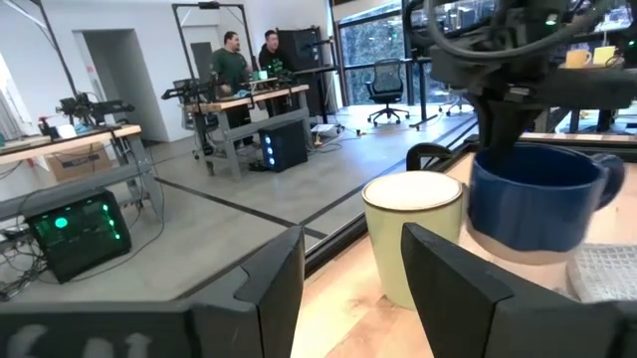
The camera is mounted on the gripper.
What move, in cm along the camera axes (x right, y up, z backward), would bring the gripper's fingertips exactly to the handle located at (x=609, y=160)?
25.1, 3.8, -18.0

